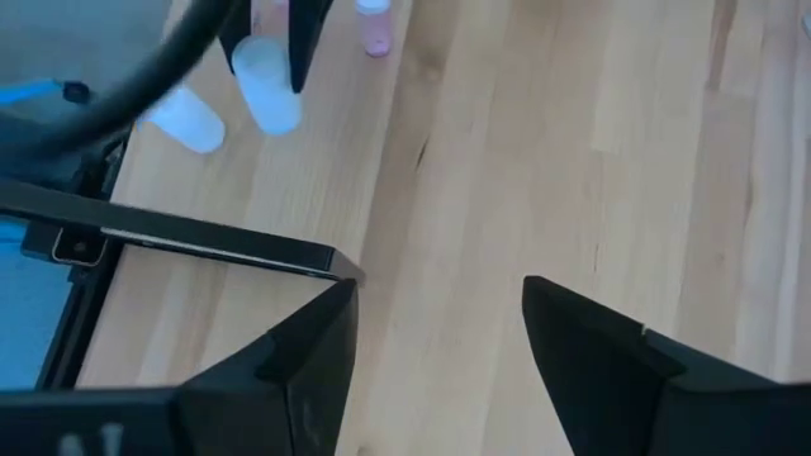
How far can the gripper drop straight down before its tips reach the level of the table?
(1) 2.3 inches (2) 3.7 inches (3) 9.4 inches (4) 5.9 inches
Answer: 3
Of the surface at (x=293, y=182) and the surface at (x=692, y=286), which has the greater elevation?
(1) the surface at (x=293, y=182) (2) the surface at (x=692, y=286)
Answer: 1
